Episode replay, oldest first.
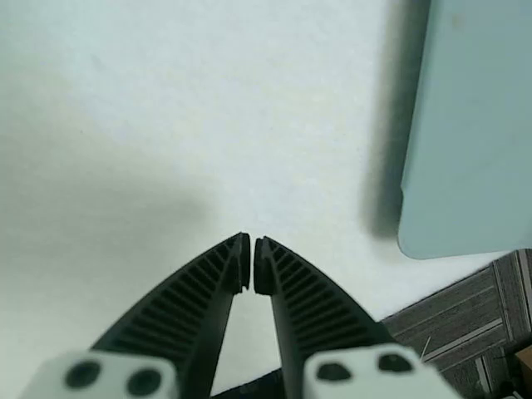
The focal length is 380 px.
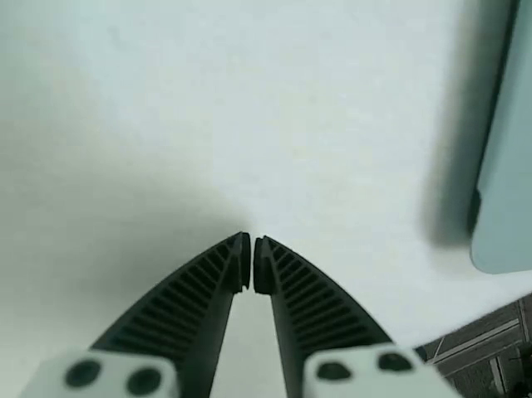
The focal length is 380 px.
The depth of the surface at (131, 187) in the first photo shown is 0.147 m.
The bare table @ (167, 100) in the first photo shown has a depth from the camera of 0.138 m.
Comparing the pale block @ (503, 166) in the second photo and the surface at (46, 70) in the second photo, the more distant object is the pale block @ (503, 166) in the second photo.
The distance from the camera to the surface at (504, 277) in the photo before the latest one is 1.138 m.
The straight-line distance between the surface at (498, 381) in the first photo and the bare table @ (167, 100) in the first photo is 1.590 m.
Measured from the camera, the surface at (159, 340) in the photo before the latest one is 0.084 m away.
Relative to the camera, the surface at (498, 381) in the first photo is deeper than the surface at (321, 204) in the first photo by 1.130 m.
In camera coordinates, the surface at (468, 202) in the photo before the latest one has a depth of 0.168 m.
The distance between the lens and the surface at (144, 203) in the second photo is 0.126 m.
